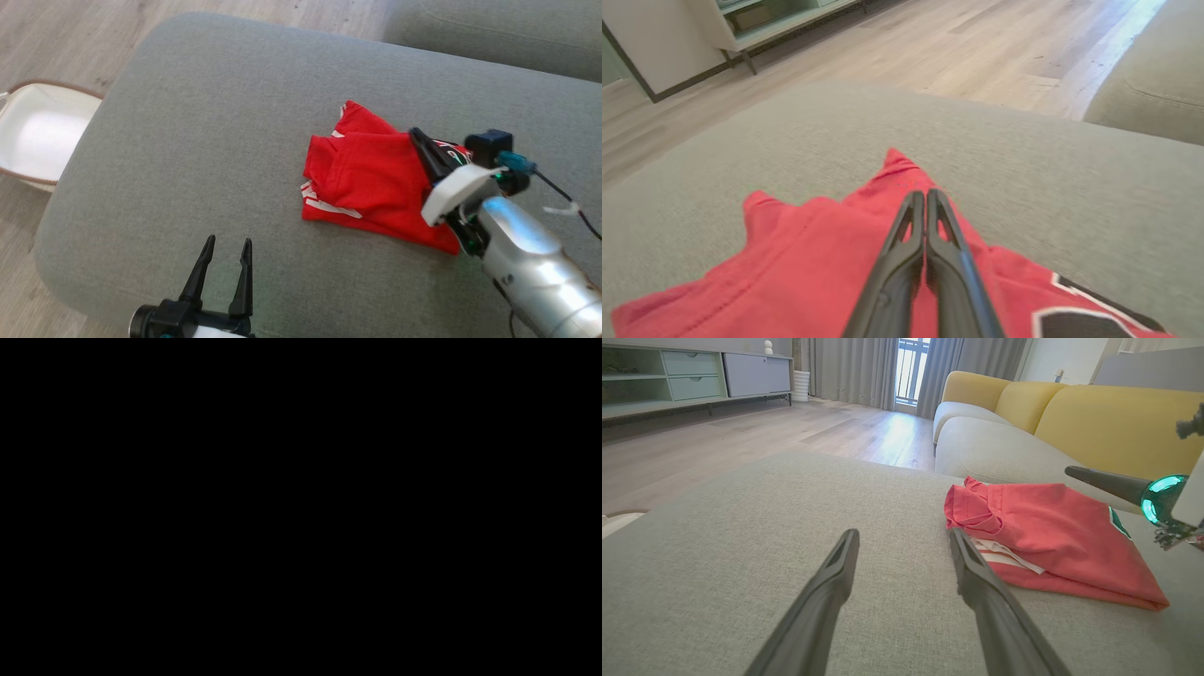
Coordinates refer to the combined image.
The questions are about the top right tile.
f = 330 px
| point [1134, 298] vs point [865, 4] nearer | Point [1134, 298] |
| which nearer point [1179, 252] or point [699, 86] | Point [1179, 252] |
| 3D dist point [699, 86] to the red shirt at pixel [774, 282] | 211.2 cm |
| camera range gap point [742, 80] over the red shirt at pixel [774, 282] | 162.9 cm |
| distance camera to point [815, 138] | 34.8 cm |
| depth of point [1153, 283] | 14.9 cm |
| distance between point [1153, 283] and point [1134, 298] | 1.3 cm |
